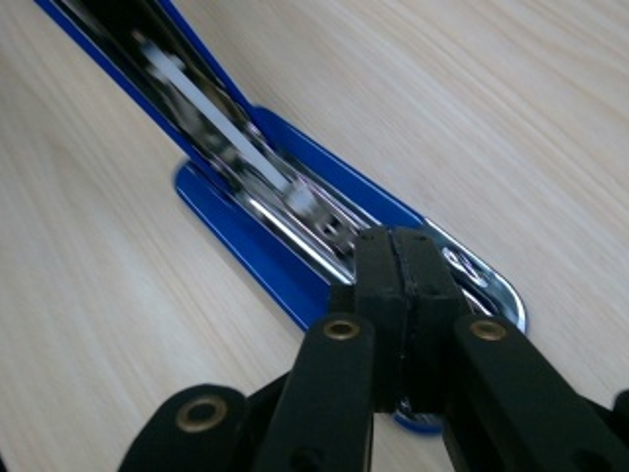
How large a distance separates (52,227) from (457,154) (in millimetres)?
162

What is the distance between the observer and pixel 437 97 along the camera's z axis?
17.3 centimetres

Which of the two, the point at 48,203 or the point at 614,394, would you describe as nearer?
the point at 614,394

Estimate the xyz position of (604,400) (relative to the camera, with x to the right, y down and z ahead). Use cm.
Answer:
(9.4, 5.3, 12.9)

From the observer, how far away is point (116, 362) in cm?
15.7

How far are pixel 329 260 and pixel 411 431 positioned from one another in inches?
2.44

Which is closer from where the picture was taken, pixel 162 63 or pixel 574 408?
pixel 574 408

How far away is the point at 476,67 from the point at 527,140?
0.039 m

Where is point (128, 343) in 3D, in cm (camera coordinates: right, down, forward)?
(-6.5, 3.8, 15.8)

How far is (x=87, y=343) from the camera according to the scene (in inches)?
6.32

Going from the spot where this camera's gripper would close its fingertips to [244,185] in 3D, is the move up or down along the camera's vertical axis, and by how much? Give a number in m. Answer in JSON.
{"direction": "up", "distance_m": 0.025}

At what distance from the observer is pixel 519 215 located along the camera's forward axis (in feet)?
0.499

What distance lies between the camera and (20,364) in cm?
16.2

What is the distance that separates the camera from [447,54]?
0.587 ft

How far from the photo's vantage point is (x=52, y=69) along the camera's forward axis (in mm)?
204

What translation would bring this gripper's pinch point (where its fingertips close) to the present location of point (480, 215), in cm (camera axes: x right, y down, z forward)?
(4.3, -1.4, 4.3)

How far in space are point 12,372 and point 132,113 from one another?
11.0 centimetres

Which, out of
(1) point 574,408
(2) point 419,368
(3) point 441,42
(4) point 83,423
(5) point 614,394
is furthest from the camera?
(3) point 441,42

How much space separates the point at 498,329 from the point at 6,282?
7.20 inches

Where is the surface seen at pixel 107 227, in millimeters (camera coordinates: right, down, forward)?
(-80, -3, 174)

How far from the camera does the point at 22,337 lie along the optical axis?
0.165 m

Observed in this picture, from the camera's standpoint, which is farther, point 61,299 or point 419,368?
point 61,299

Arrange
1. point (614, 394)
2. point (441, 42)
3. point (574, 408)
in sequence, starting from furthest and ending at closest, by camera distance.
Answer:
point (441, 42) > point (614, 394) > point (574, 408)

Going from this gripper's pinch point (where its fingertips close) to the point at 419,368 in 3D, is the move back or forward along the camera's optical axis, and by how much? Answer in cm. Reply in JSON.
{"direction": "back", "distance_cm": 4.6}

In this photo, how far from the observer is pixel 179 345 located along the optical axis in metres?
0.155

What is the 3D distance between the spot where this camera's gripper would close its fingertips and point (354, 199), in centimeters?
5.2
